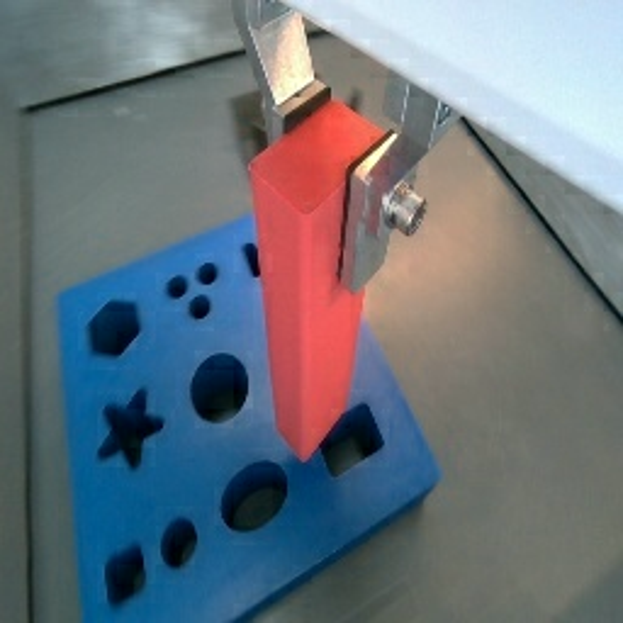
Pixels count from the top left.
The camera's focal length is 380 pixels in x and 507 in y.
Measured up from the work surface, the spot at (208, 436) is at 2.0 in.
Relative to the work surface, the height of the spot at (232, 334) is 2.0 in.
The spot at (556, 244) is 0.0 in above the work surface.
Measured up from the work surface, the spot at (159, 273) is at 2.0 in.
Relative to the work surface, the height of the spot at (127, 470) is 2.0 in.
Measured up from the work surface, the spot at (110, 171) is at 0.0 in.
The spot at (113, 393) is 2.0 in above the work surface.
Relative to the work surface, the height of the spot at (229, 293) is 2.0 in.
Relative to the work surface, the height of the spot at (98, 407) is 2.0 in.
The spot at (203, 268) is 1.9 in above the work surface.
